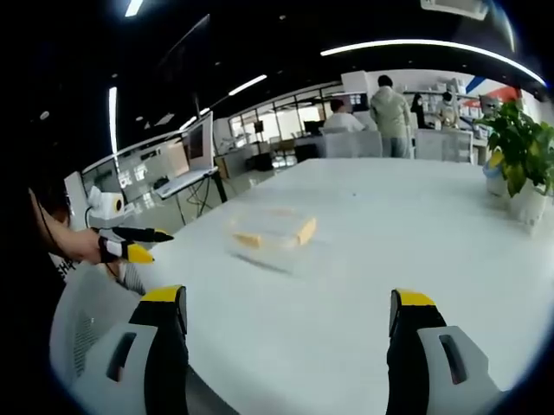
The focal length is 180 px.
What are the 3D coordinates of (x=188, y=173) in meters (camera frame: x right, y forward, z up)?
(-0.496, 0.841, 0.191)

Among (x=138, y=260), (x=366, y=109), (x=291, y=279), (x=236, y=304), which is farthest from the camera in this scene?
(x=366, y=109)

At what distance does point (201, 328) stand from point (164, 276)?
0.21 meters

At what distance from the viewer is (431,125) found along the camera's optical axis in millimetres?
3467

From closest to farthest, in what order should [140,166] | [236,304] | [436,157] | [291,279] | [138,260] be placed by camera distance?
[138,260], [236,304], [291,279], [436,157], [140,166]

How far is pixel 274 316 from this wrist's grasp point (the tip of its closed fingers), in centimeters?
14.7

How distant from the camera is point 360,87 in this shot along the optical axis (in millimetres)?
4401

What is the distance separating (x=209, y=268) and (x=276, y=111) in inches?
237.17

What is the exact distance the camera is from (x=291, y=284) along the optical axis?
0.29 m

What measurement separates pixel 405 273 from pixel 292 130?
5.88m

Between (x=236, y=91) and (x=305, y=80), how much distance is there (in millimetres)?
2259

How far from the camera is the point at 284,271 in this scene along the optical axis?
1.044 ft

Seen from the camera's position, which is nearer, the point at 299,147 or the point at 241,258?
the point at 241,258

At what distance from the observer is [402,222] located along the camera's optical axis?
365mm

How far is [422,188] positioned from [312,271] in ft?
1.64

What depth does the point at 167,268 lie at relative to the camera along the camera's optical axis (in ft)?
1.26

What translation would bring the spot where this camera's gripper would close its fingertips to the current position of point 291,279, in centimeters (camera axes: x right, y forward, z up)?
(0.0, 17.0, -6.3)

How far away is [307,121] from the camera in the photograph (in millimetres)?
4915

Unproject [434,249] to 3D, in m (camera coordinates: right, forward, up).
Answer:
(0.286, 0.260, -0.075)

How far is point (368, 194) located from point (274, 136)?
560.8 cm

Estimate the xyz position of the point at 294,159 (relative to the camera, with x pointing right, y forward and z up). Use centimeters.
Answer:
(28.2, 495.8, 141.0)

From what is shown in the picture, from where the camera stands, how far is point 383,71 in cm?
376.8

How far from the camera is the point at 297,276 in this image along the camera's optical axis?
30.2 centimetres

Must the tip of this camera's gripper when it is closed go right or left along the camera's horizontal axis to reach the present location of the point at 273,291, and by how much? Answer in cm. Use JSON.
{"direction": "left", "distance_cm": 2.9}

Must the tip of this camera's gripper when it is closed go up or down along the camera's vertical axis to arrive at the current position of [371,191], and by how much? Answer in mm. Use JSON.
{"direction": "up", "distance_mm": 118}

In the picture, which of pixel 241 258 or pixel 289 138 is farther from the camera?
pixel 289 138

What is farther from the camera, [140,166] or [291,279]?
[140,166]
